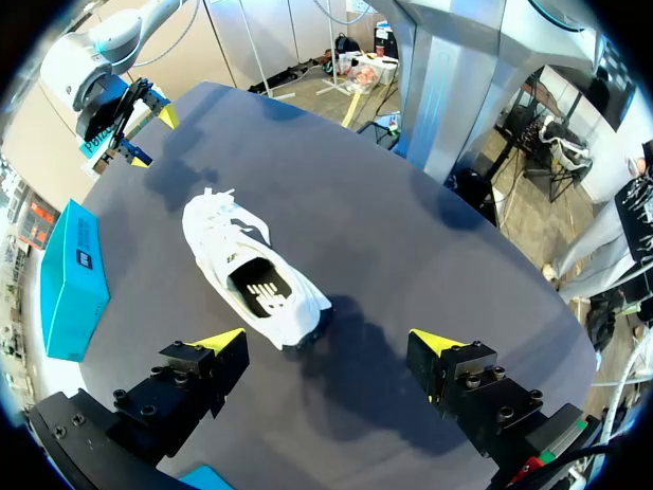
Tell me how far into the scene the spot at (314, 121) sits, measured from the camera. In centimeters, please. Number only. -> 44.1
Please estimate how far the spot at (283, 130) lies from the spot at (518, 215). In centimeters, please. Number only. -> 156.4
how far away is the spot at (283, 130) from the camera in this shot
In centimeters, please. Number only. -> 43.9
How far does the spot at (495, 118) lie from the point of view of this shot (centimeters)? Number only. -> 41.5
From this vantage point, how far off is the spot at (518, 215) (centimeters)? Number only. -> 111.2
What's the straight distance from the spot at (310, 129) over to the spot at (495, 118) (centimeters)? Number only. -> 52.0
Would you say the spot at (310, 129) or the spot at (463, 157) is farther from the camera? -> spot at (463, 157)
